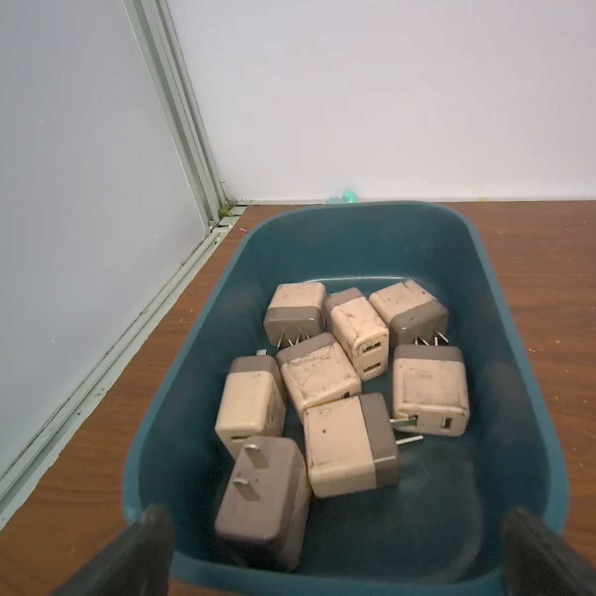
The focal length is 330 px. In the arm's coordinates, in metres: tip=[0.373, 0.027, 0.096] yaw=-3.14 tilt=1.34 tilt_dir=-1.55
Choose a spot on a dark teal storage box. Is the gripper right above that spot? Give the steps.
Dark teal storage box: at (407, 539)
Going straight down, the gripper lands at: (345, 581)
Gap right in the image ≈ 0.029 m
Gap up in the image ≈ 0.014 m
Image right, in the arm's axes = (cos(yaw), sin(yaw)) = (cos(-3.14), sin(-3.14)) = (-1.000, -0.002)
Image up, in the arm's axes = (-sin(yaw), cos(yaw)) = (0.002, -1.000)
Move = gap right × image right + gap up × image up = 0.029 × (-1.000, -0.002) + 0.014 × (0.002, -1.000) = (-0.029, -0.014) m
New position = tip + move = (0.373, 0.027) + (-0.029, -0.014) = (0.344, 0.013) m
Distance to move = √((-0.029)² + (-0.014)²) = 0.032 m
Lined up (within 0.02 m)? 0.032 ≥ 0.02, so no
